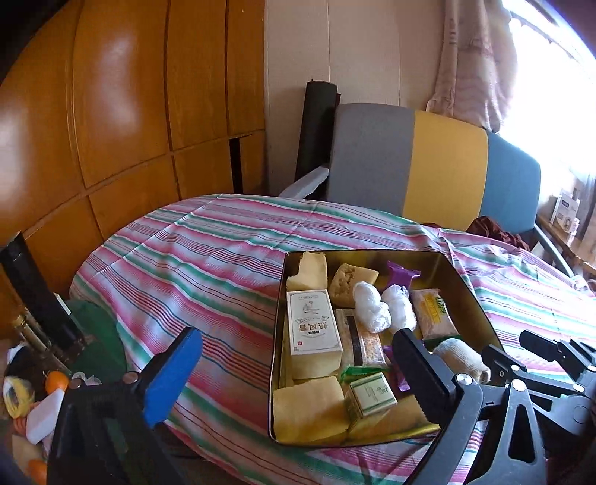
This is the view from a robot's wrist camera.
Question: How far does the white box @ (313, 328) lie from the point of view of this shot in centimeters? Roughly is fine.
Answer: roughly 23 centimeters

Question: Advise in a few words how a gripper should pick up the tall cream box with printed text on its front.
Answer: Grip its sides gently, without crushing.

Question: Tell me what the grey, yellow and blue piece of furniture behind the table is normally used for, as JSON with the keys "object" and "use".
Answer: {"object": "chair", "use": "sitting"}

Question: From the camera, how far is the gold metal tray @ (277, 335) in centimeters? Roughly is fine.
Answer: roughly 23 centimeters

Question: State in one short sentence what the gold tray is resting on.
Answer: The gold tray is on a table covered with a striped cloth.

